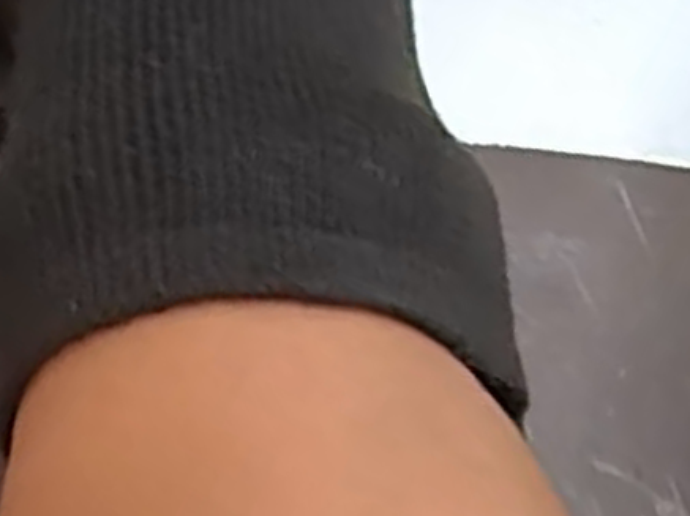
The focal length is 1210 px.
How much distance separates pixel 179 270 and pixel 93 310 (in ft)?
0.03

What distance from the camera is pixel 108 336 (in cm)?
13.4

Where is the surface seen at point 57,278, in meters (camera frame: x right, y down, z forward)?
(-0.032, 0.002, 0.140)

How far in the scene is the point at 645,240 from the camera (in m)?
0.23

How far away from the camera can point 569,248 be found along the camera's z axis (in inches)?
8.94

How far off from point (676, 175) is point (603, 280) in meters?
0.03

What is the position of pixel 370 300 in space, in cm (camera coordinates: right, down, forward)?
(0.3, 0.5, 14.0)

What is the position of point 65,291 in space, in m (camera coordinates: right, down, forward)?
(-0.031, 0.004, 0.139)

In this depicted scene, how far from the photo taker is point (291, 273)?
0.14 metres

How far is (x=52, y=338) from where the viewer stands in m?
0.14

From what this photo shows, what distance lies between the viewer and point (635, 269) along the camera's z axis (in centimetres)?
22.4

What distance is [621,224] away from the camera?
22.8cm

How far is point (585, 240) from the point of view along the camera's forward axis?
0.23 meters

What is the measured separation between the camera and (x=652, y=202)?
0.23 m
